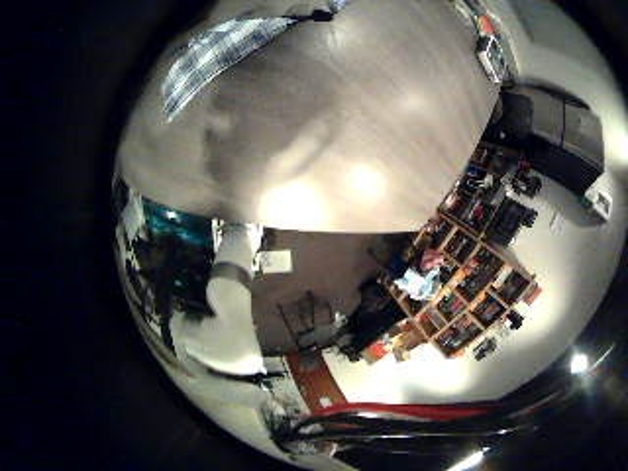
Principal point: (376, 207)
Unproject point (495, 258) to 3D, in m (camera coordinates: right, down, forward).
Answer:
(1.471, 0.628, 1.453)

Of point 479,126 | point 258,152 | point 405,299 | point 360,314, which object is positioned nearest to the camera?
point 258,152

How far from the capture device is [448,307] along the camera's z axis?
1632mm

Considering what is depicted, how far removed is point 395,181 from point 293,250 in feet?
4.059

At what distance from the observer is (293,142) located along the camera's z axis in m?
0.214

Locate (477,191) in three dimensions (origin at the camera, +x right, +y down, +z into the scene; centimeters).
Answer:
(127.6, -20.2, 162.9)

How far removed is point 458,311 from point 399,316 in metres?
0.979

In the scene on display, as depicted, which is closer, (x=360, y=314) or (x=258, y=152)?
(x=258, y=152)

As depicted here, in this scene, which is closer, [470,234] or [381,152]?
[381,152]

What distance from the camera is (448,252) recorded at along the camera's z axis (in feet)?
6.234

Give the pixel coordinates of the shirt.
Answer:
(220, 55)

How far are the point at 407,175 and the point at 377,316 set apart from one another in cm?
265.6

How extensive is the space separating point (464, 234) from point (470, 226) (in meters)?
0.185

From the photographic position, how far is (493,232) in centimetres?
155.7

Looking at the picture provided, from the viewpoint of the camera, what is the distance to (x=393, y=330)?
182.8cm

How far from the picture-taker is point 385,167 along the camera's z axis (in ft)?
1.107

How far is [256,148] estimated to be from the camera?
185 millimetres

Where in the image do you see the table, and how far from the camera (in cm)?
(354, 118), 24.7 cm

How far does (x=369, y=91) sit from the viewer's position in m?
0.231
